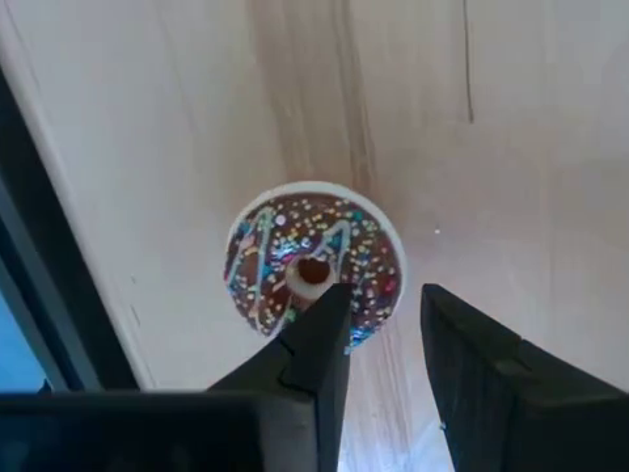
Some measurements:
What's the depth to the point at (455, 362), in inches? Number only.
3.2

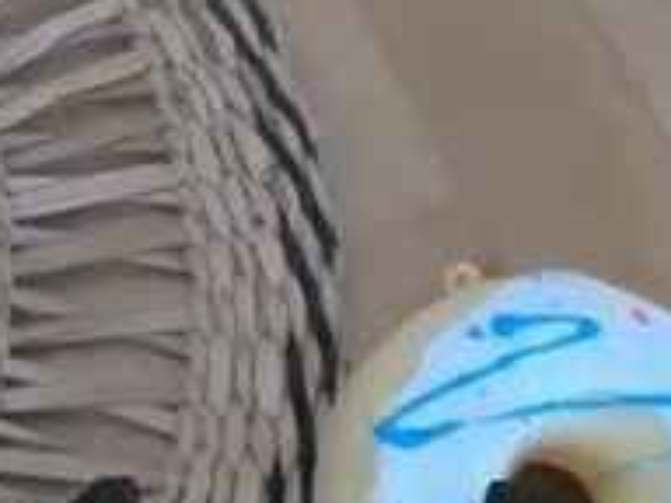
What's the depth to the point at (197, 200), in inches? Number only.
9.2

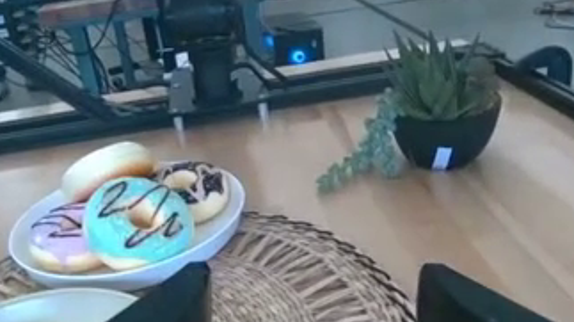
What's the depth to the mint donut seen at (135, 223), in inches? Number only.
16.5

